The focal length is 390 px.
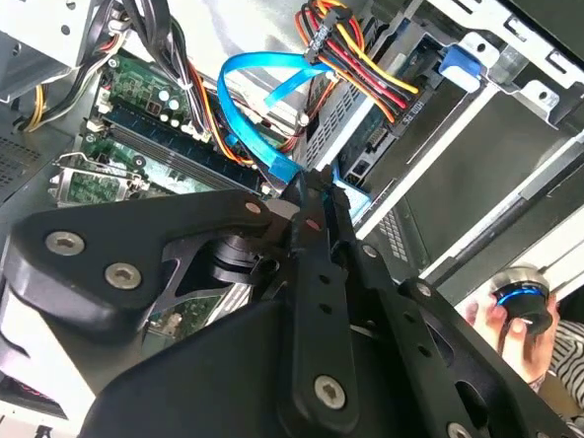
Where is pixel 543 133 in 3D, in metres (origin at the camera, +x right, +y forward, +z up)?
(0.124, 0.193, 0.042)

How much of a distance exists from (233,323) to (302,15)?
14.4cm

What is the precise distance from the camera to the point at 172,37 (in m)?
0.225

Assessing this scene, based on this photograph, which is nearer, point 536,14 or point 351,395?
point 351,395

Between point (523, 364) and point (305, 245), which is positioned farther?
point (523, 364)

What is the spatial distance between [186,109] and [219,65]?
44mm

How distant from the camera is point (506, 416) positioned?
0.279 feet

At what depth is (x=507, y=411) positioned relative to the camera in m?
0.086

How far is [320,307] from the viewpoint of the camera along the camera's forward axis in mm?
82

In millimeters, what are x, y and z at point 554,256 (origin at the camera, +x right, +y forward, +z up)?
(286, 422, -41)

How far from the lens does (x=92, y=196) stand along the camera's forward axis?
1.200 ft

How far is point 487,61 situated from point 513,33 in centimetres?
1.6

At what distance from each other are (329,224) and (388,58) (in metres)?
0.089

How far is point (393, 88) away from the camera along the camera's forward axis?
0.539 feet

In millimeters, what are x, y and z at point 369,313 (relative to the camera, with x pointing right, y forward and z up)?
(20, 101, -24)

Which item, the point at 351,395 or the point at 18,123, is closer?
the point at 351,395

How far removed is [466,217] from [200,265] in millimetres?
187

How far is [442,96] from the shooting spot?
0.557ft

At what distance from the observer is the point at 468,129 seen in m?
0.271

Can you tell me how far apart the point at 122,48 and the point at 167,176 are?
10.8 centimetres

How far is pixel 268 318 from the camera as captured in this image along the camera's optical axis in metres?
0.081

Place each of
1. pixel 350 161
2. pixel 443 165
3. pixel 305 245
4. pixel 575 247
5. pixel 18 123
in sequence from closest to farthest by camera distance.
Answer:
pixel 305 245 → pixel 350 161 → pixel 443 165 → pixel 18 123 → pixel 575 247

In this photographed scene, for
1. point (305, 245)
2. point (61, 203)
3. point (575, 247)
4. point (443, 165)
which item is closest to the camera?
point (305, 245)
